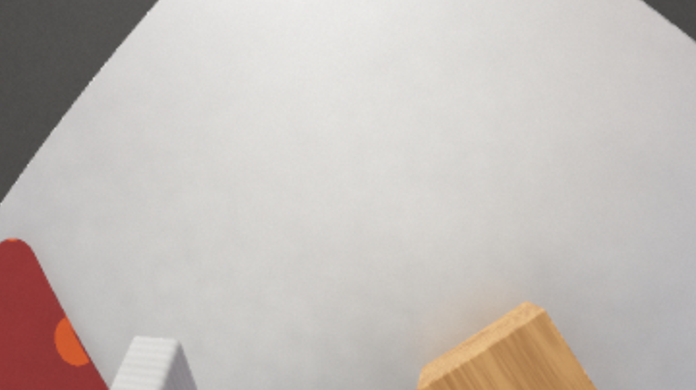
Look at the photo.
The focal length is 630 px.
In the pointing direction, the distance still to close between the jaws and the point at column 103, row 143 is 12 cm.
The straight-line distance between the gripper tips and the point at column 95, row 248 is 17 cm.
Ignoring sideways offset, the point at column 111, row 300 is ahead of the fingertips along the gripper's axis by 8 cm.
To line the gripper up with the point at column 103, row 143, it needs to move 13 cm left.
